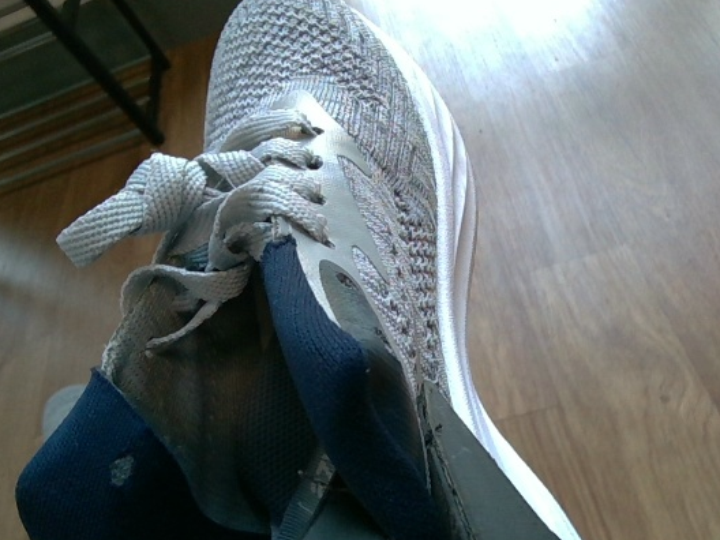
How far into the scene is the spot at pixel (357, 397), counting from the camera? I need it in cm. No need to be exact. 7
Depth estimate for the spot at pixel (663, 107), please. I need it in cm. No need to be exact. 62
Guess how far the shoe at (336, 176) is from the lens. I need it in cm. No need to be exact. 12
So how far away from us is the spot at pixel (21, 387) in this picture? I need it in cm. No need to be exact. 68
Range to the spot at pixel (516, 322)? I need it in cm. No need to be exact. 54
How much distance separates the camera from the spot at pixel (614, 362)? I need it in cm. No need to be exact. 50
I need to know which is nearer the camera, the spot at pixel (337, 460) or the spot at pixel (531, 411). spot at pixel (337, 460)
